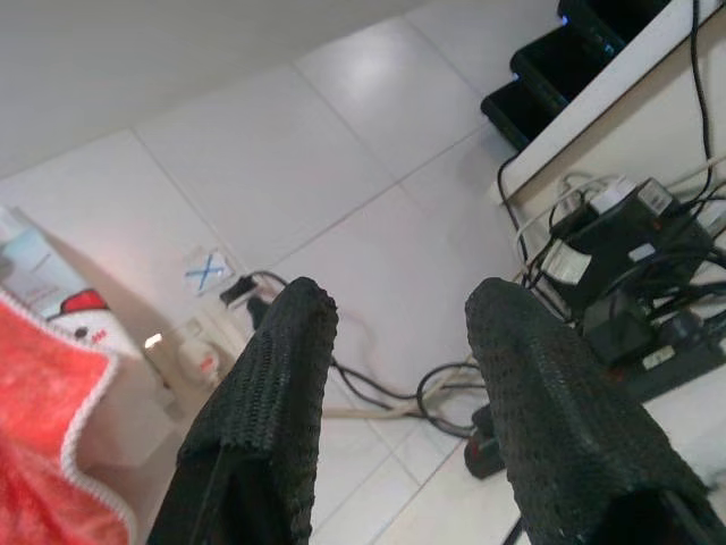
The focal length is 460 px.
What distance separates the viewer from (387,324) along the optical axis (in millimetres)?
659

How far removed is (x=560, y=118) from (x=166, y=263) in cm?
57.8

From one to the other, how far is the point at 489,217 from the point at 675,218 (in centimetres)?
30.4

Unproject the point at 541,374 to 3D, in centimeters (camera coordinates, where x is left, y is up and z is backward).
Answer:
(-2.7, -1.5, -6.9)

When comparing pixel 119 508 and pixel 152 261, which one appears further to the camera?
pixel 152 261

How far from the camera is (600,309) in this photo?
39.5 cm

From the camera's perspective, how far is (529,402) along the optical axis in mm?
71

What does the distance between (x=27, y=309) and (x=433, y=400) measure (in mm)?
489

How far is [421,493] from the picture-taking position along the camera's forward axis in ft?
1.864

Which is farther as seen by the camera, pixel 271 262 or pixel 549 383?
pixel 271 262

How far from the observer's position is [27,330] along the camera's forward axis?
447 millimetres

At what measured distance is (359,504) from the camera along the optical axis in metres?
0.553

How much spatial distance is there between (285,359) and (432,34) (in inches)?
40.47

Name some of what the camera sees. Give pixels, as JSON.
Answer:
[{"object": "tiled floor", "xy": [250, 149]}]

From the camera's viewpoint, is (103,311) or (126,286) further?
(126,286)

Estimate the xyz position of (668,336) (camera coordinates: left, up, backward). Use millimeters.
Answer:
(-253, -52, -376)

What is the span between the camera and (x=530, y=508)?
70 millimetres

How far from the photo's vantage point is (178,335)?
21.93 inches
